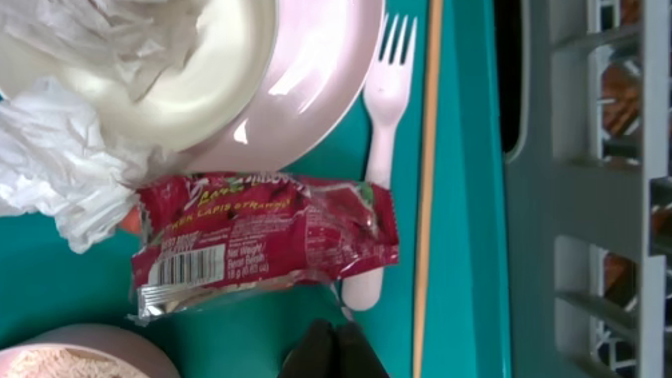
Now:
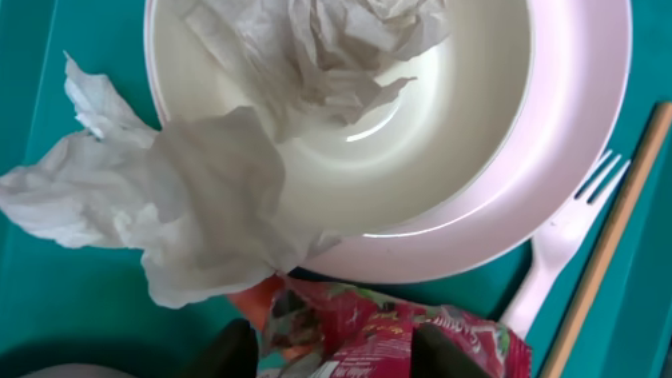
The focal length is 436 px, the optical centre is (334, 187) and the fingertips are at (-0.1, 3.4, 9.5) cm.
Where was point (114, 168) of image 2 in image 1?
out of view
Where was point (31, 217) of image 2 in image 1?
out of view
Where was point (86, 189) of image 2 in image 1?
out of view
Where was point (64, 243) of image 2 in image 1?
out of view
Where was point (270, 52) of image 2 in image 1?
[74, 32]
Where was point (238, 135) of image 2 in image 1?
[46, 94]
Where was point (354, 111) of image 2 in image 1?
[164, 55]
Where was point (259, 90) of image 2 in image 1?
[98, 67]
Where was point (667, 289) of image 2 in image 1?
[485, 110]
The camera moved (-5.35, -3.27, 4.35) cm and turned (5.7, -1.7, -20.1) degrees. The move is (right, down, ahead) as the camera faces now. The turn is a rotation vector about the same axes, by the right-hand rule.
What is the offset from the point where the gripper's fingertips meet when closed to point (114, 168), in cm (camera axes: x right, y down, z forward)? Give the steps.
Match in image 1: out of view, so can't triangulate
Depth by eye ≈ 11.1 cm
Right of the camera = (x - centre x) · depth / focal length = (114 - 334) · 11.1 / 436 = -5.6 cm
Down from the camera = (y - centre y) · depth / focal length = (168 - 187) · 11.1 / 436 = -0.5 cm
Offset = (right, down, depth) - fingertips = (-5.6, -0.5, 11.1) - (-0.1, 3.4, 9.5) = (-5.5, -3.9, 1.6) cm
Would the fingertips close on that exact spot? no
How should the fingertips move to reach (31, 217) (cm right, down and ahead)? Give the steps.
Match in image 1: out of view, so can't triangulate
Depth by eye ≈ 10.3 cm
Right of the camera = (x - centre x) · depth / focal length = (31 - 334) · 10.3 / 436 = -7.2 cm
Down from the camera = (y - centre y) · depth / focal length = (217 - 187) · 10.3 / 436 = 0.7 cm
Offset = (right, down, depth) - fingertips = (-7.2, 0.7, 10.3) - (-0.1, 3.4, 9.5) = (-7.1, -2.7, 0.8) cm
Would the fingertips close on that exact spot? no
